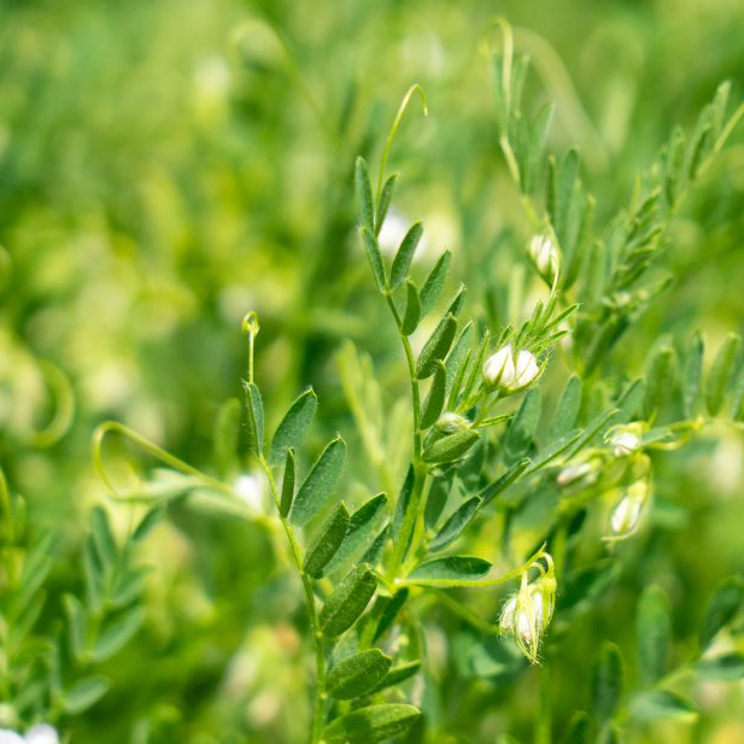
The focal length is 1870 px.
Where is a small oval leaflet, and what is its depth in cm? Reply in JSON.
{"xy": [373, 724], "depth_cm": 24.1}
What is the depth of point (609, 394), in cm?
25.9
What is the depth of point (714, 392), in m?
0.270
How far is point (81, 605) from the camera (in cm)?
28.2
